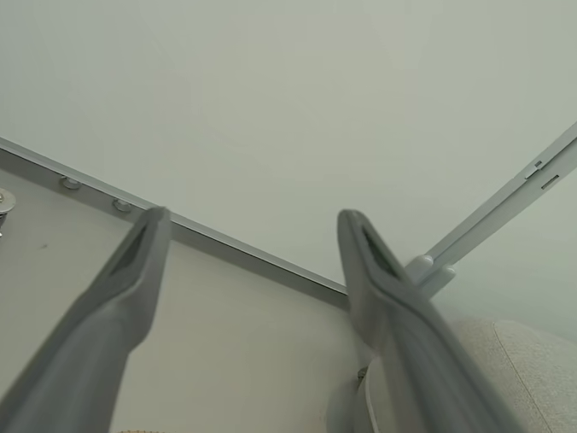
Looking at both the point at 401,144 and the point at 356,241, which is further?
the point at 401,144

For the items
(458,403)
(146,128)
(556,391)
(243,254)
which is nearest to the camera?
(458,403)

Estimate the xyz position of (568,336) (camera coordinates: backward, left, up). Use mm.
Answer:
(-1112, -722, -309)

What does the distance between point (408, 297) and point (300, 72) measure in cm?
60.6

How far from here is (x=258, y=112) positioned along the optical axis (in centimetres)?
67.5

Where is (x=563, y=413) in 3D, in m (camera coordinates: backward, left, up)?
(-0.502, -0.325, -0.233)

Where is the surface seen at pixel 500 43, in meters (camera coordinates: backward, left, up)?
(-0.646, -0.313, 0.257)

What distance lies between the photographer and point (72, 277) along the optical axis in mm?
651

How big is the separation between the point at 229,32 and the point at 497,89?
42.9 centimetres

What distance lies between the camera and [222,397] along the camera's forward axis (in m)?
0.660

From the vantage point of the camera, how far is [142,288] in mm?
85

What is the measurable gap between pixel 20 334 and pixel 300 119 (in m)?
0.535

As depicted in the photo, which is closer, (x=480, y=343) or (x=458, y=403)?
(x=458, y=403)

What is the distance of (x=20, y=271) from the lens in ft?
1.979

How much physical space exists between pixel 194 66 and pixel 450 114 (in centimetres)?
42.1

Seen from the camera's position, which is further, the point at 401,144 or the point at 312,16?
the point at 401,144

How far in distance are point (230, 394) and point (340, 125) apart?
48.4 cm

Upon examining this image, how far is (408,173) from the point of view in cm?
77.4

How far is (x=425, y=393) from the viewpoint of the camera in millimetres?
69

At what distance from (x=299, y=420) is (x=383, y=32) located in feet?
2.104

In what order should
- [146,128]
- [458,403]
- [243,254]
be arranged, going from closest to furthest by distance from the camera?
1. [458,403]
2. [146,128]
3. [243,254]

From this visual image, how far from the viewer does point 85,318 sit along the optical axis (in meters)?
0.074

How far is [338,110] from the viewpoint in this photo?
0.688 metres
